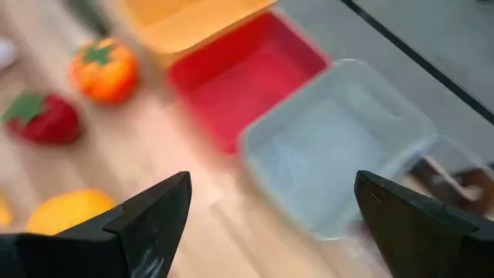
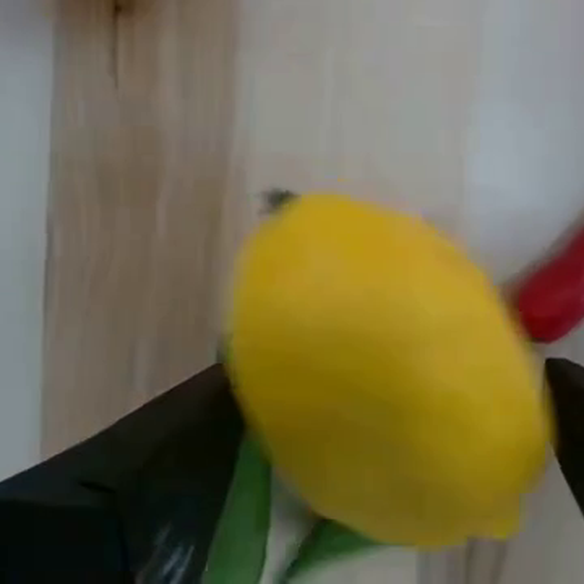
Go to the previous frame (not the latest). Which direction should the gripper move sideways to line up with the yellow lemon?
left
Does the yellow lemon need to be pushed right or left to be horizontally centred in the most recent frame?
left
